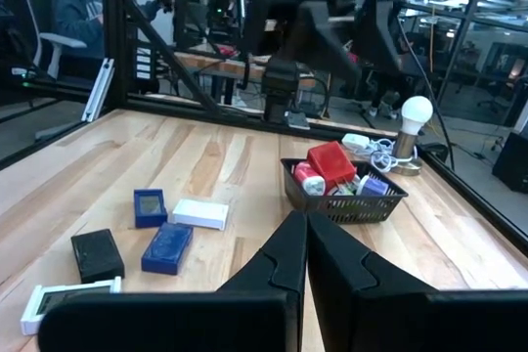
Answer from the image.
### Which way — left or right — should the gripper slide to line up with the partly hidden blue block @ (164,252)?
left

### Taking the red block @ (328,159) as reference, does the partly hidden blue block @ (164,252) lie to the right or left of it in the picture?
left

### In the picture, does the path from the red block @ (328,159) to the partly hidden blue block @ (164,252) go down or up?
down

